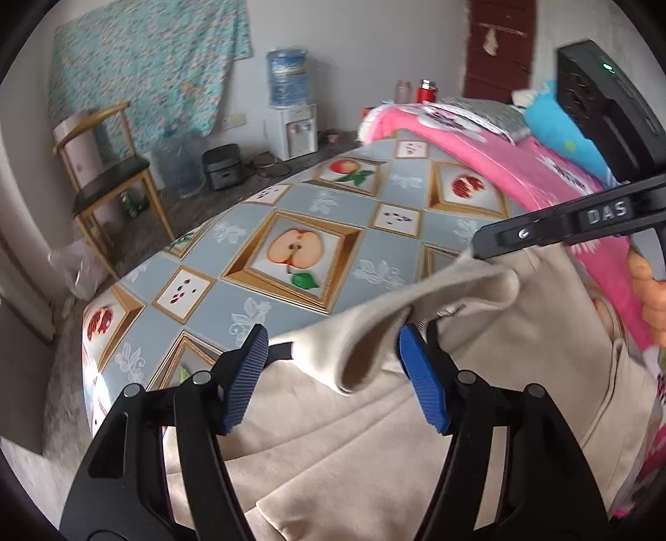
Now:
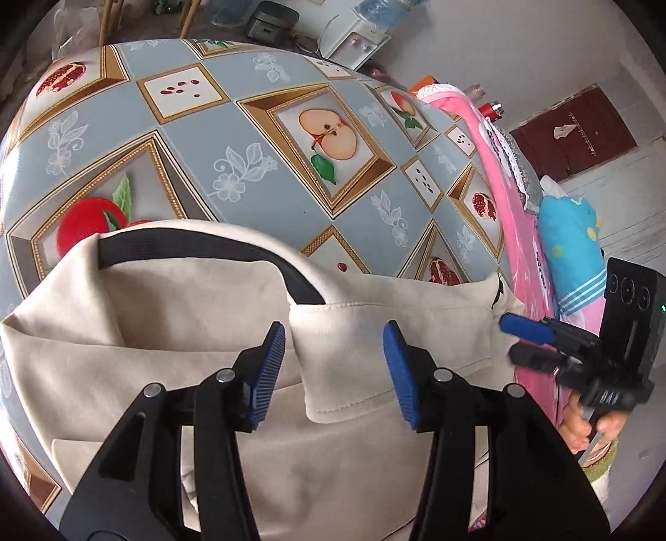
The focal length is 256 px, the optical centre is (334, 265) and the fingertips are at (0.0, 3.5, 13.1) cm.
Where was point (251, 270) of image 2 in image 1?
[277, 378]
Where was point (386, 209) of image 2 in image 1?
[371, 272]
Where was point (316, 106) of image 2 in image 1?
[275, 237]
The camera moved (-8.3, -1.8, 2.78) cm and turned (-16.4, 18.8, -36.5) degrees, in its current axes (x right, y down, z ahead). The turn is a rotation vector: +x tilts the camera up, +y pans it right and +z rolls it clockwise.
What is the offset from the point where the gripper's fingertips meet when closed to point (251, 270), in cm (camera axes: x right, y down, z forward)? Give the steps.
Same point in image 1: (277, 378)
Lens distortion: too large to triangulate
Depth: about 13.6 cm
Right of the camera: about -4.6 cm
Down from the camera: about 0.3 cm
From the fingertips = (right, down, depth) - fingertips = (-4.6, 0.3, 13.6) - (0.0, 3.5, 13.1) = (-4.6, -3.2, 0.5) cm
Between the fingers? no
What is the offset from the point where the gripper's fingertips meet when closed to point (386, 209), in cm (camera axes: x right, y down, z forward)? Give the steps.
Same point in image 1: (371, 272)
Lens distortion: small
Corrected for the turn = (371, 272) rotated by (16.4, -18.8, 36.5) degrees = (303, 196)
Disparity in x = 303 - 386 = -83 px
Pixels from centre = 303 - 334 = -31 px
Depth = (focal length * move right - pixels from centre * move ahead) / disparity = (256 * (-8.3) - (-31) * 2.78) / (-83) = (-2124.8 - (-86.18)) / (-83) = -2038.62 / (-83) = 24.6 cm
Right of the camera: about 5.1 cm
Down from the camera: about -5.5 cm
From the fingertips = (right, down, depth) - fingertips = (5.1, -5.5, 24.6) - (0.0, 3.5, 13.1) = (5.1, -9.0, 11.5) cm
Between the fingers? no
